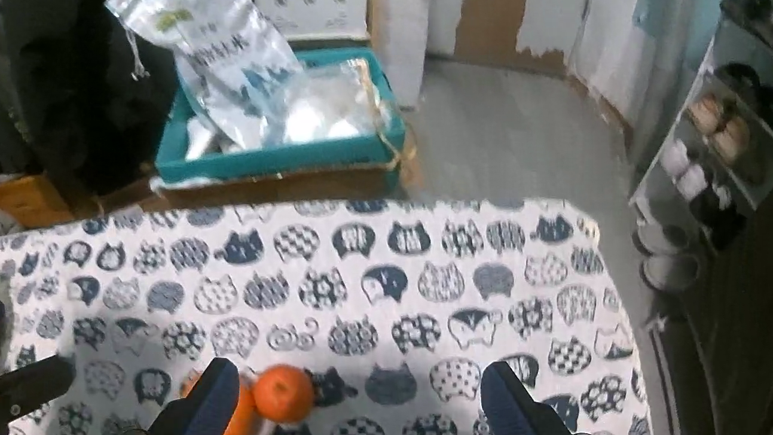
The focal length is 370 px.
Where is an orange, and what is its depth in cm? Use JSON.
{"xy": [283, 391], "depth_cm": 24.4}
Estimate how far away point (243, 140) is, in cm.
49.5
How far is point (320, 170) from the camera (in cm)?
49.6
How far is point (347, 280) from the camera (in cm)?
32.8
